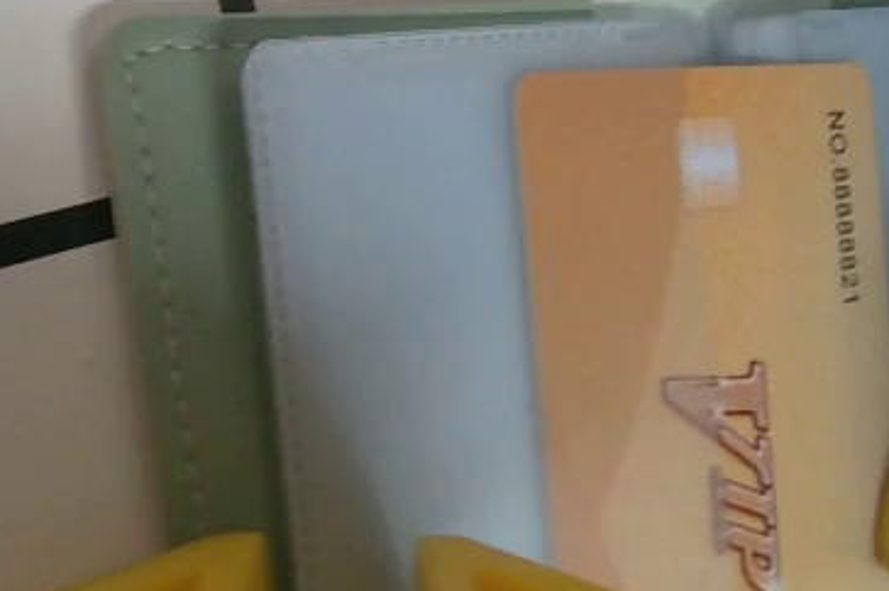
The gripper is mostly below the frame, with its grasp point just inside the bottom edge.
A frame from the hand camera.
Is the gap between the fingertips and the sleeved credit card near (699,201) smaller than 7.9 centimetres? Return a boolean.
true

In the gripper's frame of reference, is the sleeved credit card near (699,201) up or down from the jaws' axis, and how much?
up: 2.5 centimetres

